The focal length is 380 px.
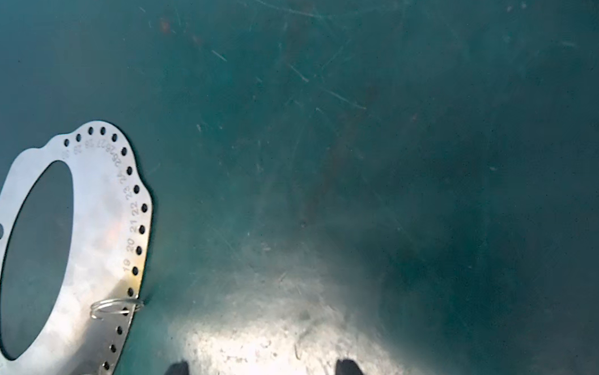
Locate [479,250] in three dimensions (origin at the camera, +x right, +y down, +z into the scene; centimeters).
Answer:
(5.7, 1.8, 13.1)

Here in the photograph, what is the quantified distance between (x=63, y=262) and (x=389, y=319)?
0.166m

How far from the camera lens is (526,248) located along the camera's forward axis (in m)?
0.127

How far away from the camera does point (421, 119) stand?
5.36 inches

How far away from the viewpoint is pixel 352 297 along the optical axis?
0.474 ft

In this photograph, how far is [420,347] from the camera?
138 millimetres

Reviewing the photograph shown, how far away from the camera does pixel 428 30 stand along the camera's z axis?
0.442 ft

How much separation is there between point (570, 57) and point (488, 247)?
2.32 inches

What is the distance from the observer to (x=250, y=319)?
15.8 cm

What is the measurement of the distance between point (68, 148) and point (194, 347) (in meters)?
0.118

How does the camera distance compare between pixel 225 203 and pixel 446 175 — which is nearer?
pixel 446 175

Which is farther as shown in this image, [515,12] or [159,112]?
[159,112]

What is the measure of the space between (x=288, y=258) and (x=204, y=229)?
4.0 centimetres

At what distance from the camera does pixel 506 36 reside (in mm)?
128

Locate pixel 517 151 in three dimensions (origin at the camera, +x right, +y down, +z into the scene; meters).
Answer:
(0.067, -0.011, 0.128)

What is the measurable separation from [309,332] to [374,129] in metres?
0.075

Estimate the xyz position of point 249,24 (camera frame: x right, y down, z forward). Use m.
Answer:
(-0.022, -0.065, 0.156)

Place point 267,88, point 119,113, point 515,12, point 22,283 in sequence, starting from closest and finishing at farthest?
1. point 515,12
2. point 267,88
3. point 119,113
4. point 22,283

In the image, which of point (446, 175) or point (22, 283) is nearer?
point (446, 175)

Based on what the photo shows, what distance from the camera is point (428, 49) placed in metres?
0.135

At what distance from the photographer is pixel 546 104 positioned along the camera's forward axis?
0.125 metres

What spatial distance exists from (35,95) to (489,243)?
23.2 cm

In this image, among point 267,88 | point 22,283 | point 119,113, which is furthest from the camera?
point 22,283
